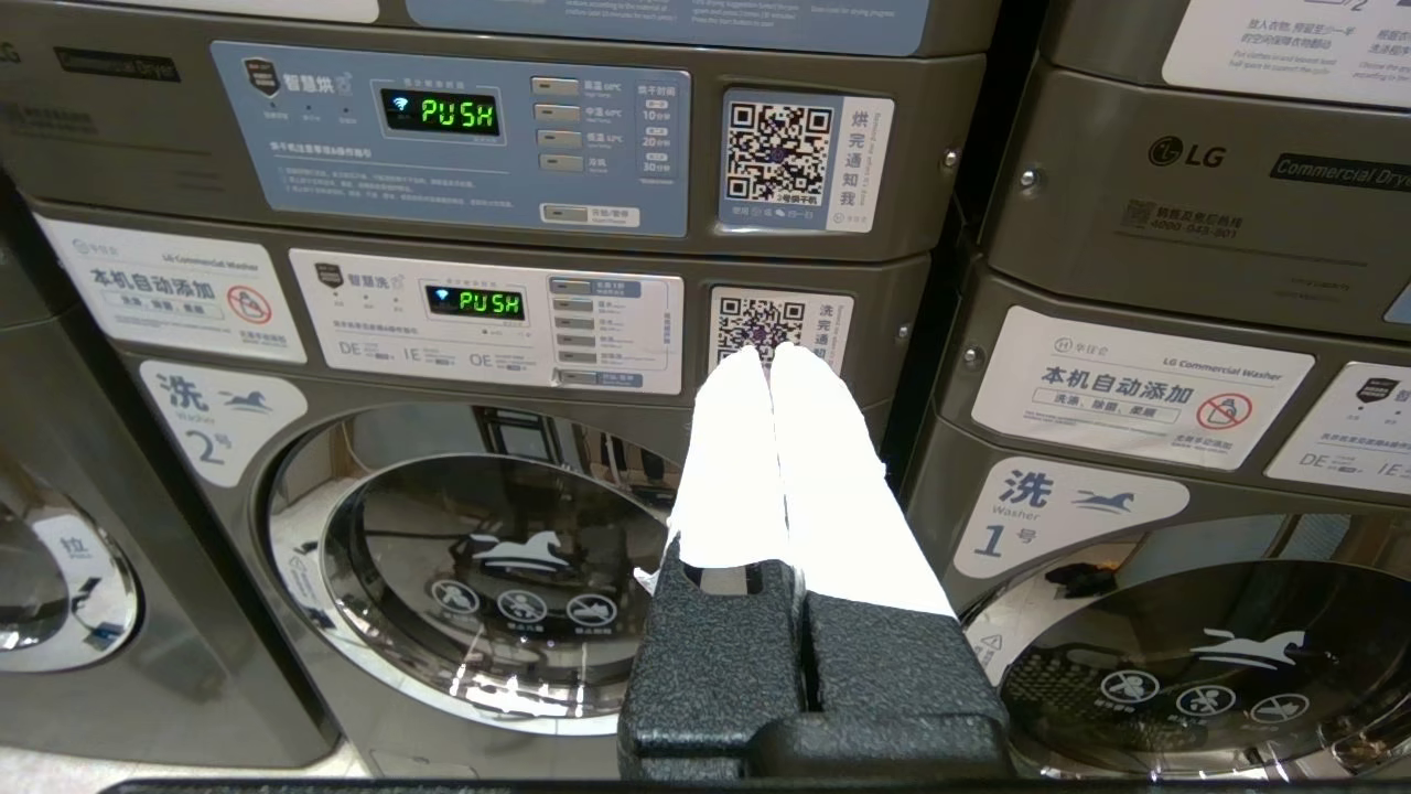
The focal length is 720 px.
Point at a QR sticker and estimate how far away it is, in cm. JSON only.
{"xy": [781, 133], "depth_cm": 43.2}
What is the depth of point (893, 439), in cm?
63.4
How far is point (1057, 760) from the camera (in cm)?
78.7
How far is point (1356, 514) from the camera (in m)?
0.53
